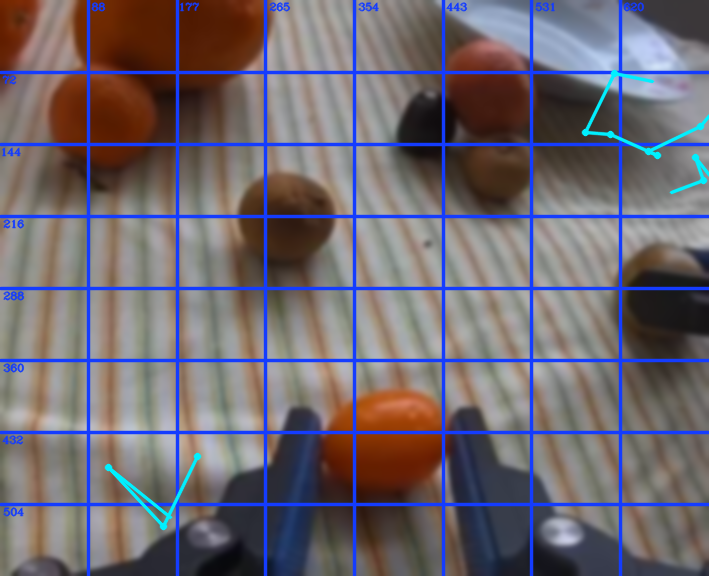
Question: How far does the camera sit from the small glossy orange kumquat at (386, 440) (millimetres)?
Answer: 116mm

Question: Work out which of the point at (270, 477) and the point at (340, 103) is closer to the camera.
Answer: The point at (270, 477)

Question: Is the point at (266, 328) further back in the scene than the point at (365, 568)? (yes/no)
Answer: Yes

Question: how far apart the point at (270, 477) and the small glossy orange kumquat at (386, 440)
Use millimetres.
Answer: 30mm

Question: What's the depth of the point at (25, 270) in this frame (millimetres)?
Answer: 141mm

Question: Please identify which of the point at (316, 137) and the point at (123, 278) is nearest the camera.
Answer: The point at (123, 278)

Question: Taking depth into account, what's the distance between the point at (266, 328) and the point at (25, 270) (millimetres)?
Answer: 71mm

